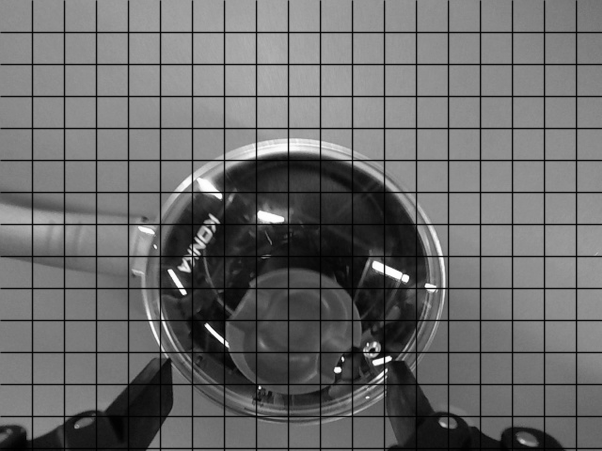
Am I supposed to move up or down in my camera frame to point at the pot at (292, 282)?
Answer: Up
